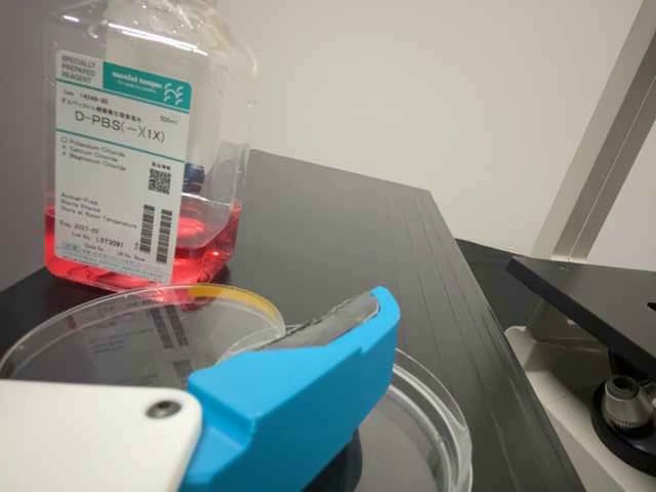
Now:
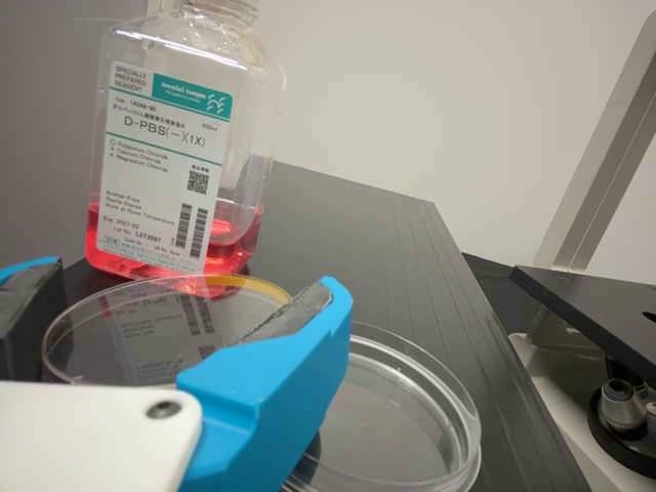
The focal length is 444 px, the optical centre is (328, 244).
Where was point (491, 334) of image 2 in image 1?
[486, 332]
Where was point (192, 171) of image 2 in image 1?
[152, 169]
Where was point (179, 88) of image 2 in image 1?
[132, 78]
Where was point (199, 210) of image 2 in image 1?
[163, 212]
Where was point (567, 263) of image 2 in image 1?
[567, 253]
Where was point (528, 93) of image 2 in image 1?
[525, 76]
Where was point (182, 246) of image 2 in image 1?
[147, 251]
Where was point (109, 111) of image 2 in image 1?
[57, 105]
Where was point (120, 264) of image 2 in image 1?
[82, 272]
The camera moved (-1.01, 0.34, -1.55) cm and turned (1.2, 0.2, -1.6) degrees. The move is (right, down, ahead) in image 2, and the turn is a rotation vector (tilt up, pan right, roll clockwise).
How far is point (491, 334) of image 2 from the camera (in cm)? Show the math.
In image 1: (486, 332)
Lens distortion: small
Corrected for the turn = (486, 332) rotated by (-1.2, -0.2, 1.6) degrees = (482, 346)
Shift in y = 346 − 334 = 12 px
Pixels from centre = 346 − 244 = 102 px
Depth = (focal length × move down − pixels from centre × move ahead) ÷ shift = (444 × 0.34 − 102 × (-1.55)) ÷ 12 = (150.96 − (-158.1)) ÷ 12 = 309.06 ÷ 12 = 25.8 cm
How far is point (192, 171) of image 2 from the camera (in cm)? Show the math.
In image 1: (152, 169)
Lens distortion: small
Corrected for the turn = (152, 169) rotated by (-1.2, -0.2, 1.6) degrees = (153, 174)
Shift in x = 153 − 192 = -39 px
Pixels from centre = 153 − 328 = -175 px
Depth = (focal length × move right − pixels from centre × move ahead) ÷ shift = (444 × (-1.01) − (-175) × (-1.55)) ÷ (-39) = (-448.44 − 271.25) ÷ (-39) = -719.69 ÷ (-39) = 18.5 cm
